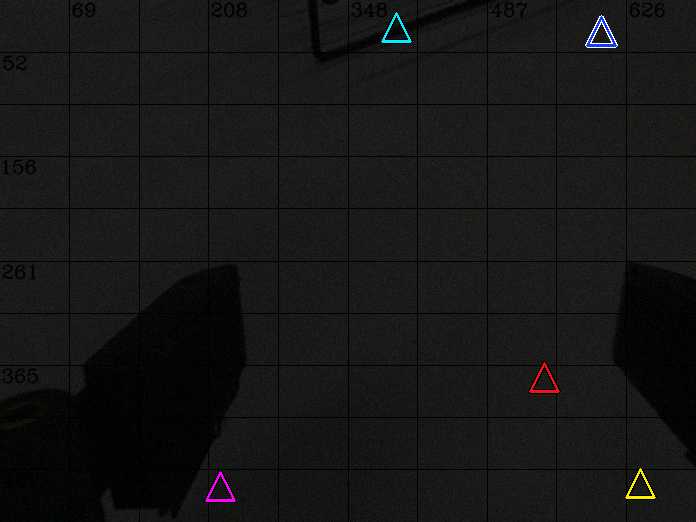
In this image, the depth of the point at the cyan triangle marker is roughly 26.5 cm.
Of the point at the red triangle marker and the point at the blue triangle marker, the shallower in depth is the point at the red triangle marker.
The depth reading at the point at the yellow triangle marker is 12.6 cm.
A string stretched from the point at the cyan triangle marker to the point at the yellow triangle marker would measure 24.5 cm.
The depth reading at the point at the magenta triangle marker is 13.0 cm.
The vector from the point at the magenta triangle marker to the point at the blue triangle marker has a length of 30.1 cm.
